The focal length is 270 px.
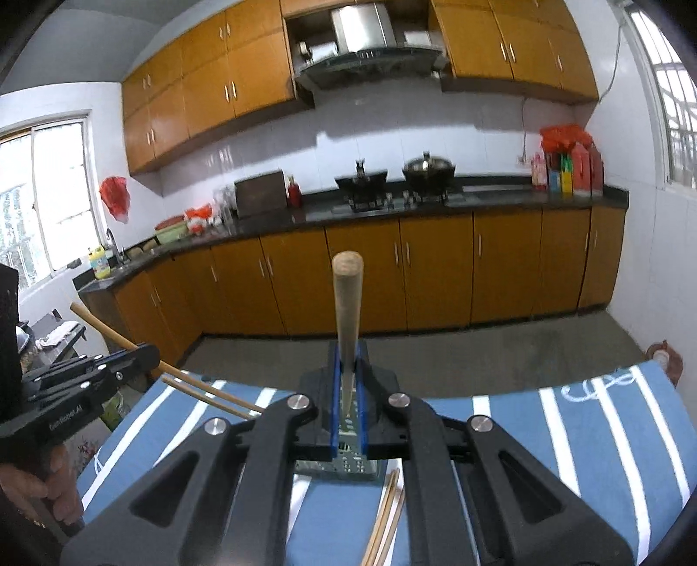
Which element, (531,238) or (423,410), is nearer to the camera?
(423,410)

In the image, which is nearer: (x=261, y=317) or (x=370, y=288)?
(x=370, y=288)

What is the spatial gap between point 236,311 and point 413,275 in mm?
1165

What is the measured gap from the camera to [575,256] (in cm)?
114.3

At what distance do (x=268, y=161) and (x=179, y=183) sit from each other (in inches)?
37.59

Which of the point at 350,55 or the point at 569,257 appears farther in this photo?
the point at 569,257

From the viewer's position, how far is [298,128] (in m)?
1.652

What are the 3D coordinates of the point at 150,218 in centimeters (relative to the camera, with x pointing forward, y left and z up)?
(191.4, 181.6, 60.1)

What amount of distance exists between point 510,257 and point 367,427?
1474mm

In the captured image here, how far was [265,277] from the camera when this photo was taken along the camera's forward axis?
1.533 m

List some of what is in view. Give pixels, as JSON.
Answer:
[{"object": "glowing window", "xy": [48, 195]}]

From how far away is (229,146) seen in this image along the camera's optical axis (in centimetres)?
176.9

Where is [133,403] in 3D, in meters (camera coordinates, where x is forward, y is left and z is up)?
(1.220, 1.436, -0.801)

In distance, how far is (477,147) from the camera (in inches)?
59.09

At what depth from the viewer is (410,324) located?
5.036ft

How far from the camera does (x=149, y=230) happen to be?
6.255ft

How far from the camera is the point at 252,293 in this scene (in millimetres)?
1605

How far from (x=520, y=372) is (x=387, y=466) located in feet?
3.794
